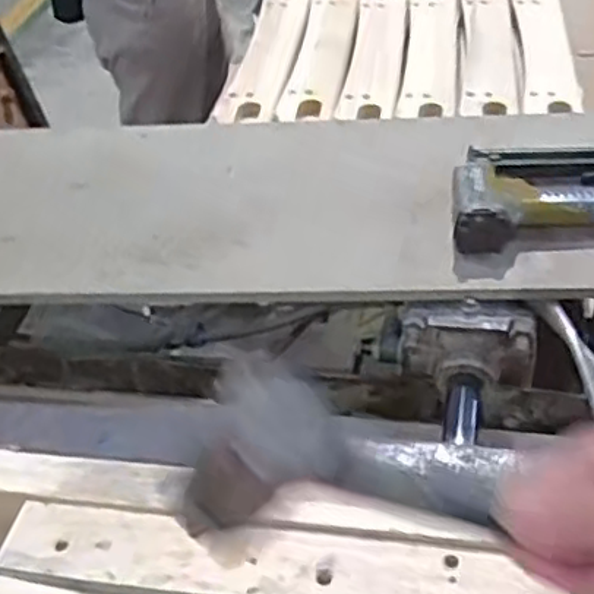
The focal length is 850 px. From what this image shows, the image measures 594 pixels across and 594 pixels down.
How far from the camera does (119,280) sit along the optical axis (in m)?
0.787

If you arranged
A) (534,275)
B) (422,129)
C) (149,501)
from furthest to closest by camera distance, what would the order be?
(422,129) > (534,275) > (149,501)

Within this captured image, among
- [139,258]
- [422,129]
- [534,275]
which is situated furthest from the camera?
[422,129]

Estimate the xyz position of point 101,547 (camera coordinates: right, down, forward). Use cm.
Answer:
(-13.8, 17.8, 62.0)

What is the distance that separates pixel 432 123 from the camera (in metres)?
0.933

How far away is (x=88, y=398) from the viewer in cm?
83.4

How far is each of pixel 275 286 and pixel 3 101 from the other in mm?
1920

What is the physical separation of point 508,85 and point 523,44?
87mm

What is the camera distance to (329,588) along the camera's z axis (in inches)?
22.54

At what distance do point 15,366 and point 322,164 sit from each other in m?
0.371

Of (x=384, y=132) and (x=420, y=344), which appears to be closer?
(x=420, y=344)

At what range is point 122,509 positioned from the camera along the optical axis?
0.640m

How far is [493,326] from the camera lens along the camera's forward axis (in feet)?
2.348

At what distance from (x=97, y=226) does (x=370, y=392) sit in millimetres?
317

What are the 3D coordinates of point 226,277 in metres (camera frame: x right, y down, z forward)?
(-0.063, -0.018, 0.766)

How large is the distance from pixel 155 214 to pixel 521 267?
36.5 centimetres

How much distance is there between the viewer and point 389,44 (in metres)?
1.245

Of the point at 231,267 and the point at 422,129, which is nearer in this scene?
the point at 231,267

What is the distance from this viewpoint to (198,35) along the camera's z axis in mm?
1749

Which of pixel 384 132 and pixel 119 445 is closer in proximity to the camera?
pixel 119 445

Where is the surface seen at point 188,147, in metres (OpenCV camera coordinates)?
(-0.119, -0.165, 0.947)

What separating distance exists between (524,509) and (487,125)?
2.091ft

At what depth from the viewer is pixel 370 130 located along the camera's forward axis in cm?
93.6
